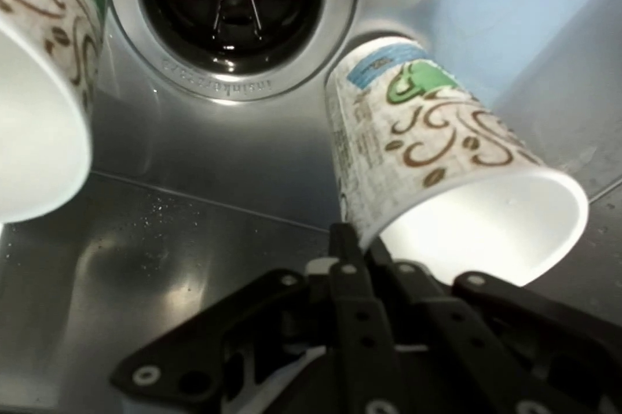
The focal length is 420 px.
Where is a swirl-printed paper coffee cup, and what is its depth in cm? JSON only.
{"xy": [511, 222], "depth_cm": 16.3}
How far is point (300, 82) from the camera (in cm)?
23.7
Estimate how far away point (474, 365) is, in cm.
8.1
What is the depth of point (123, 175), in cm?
28.0
